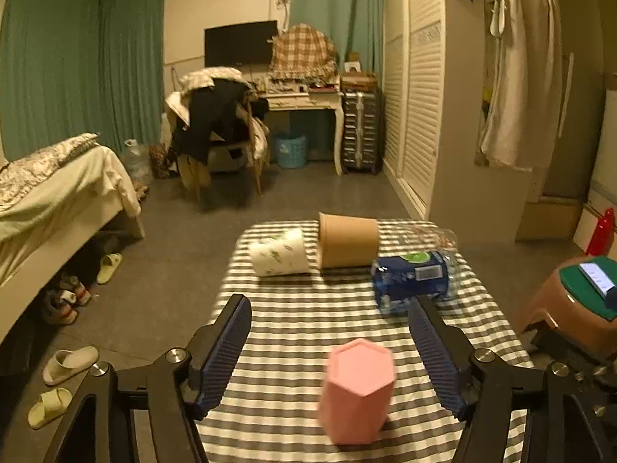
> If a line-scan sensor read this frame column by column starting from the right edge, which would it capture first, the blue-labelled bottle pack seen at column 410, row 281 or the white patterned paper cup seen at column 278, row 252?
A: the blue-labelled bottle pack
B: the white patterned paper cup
A
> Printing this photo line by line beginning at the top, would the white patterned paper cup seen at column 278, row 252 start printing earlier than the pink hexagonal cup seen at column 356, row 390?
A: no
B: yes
B
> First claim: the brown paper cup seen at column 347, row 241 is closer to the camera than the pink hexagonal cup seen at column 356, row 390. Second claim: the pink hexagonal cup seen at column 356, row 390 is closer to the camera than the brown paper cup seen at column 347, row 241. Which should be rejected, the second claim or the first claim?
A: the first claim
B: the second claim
A
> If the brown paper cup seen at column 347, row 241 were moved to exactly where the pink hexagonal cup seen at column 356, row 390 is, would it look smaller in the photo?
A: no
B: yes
A
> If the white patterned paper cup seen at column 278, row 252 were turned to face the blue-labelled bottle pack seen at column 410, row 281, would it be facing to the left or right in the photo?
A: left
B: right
B
